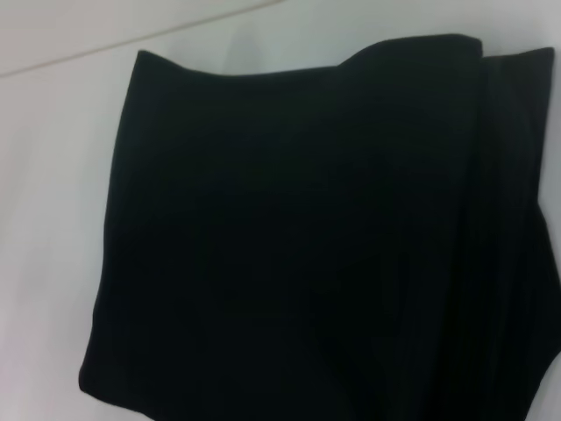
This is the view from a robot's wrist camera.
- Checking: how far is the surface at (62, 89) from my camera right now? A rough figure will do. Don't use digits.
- Five hundred twenty-one millimetres.
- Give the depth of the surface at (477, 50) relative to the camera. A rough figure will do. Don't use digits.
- Two hundred eighty-one millimetres.
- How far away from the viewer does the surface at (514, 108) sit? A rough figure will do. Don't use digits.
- Two hundred fifty-eight millimetres.
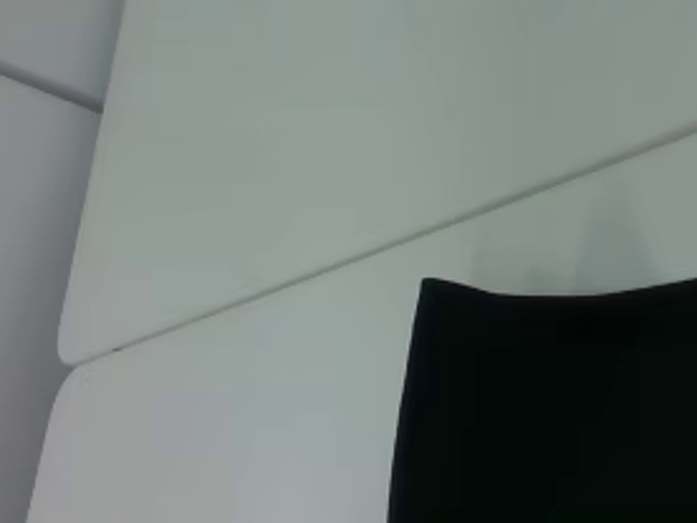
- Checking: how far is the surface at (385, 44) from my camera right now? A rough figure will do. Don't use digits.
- Seven hundred eight millimetres.
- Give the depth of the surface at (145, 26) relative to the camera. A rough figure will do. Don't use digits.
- Nine hundred sixty-nine millimetres.
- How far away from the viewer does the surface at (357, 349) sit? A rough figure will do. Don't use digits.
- Six hundred forty-nine millimetres.
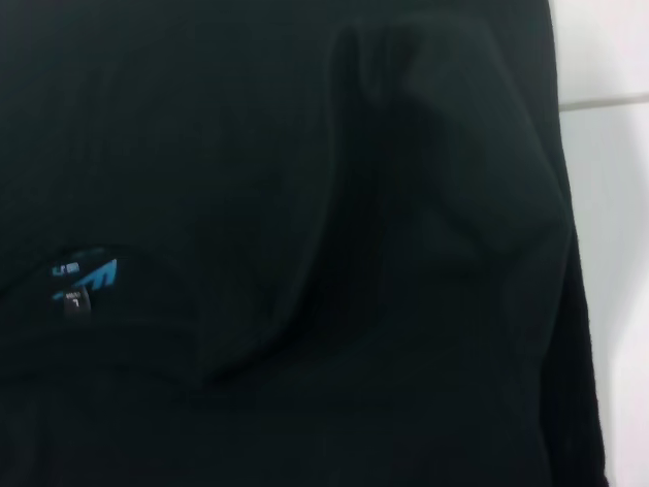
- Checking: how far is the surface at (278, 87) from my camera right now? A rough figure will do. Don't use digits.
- Three hundred forty-six millimetres.
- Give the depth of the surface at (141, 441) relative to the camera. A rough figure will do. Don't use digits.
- Two hundred sixty millimetres.
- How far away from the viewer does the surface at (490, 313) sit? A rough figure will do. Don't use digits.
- Two hundred thirty-five millimetres.
